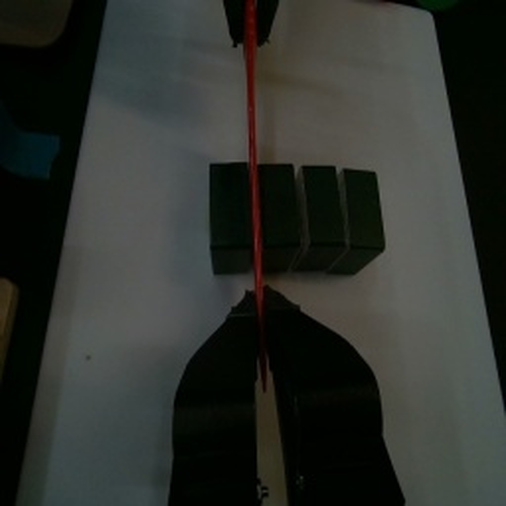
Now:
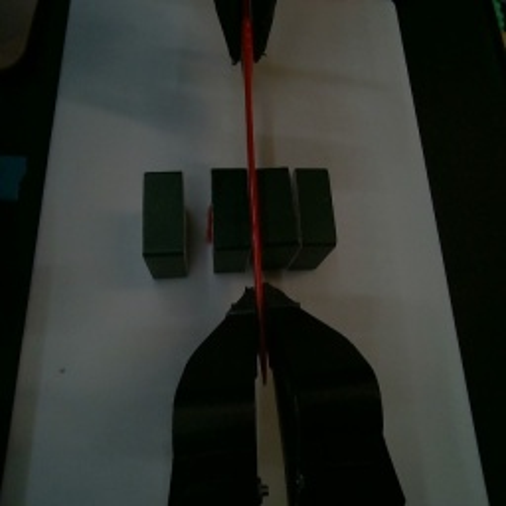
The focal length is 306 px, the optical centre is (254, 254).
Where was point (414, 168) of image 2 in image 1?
[451, 181]
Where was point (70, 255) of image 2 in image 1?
[99, 240]
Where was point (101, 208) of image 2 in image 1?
[133, 194]
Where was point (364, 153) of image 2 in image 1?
[401, 161]
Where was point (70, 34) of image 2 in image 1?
[107, 20]
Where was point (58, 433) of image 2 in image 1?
[81, 423]
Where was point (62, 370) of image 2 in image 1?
[87, 357]
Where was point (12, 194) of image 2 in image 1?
[44, 173]
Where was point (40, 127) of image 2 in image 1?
[74, 108]
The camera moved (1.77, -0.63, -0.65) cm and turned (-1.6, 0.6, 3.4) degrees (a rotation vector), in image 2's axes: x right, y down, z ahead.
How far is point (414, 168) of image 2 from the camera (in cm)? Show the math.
Same point in image 1: (451, 181)
Lens distortion: small, but non-square pixels can throw off triangulation
Estimated depth ≈ 21.5 cm
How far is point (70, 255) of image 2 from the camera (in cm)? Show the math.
Same point in image 1: (99, 240)
Lens distortion: small
Corrected for the turn = (99, 240) rotated by (1.6, -0.6, -3.4) degrees = (94, 241)
Disparity in x = 94 − 70 = 24 px
Pixels from centre = 94 − 254 = -160 px
Depth = (focal length × move right − pixels from centre × move ahead) / disparity = (306 × 1.77 − (-160) × (-0.65)) / 24 = (541.62 − 104) / 24 = 437.62 / 24 = 18.2 cm
